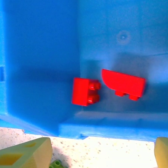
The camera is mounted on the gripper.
For alignment with the tray at (130, 127), is a left correction of the hand required? True or false? false
depth of the tray at (130, 127)
In cm, please. Roughly is fine. Number only. 14
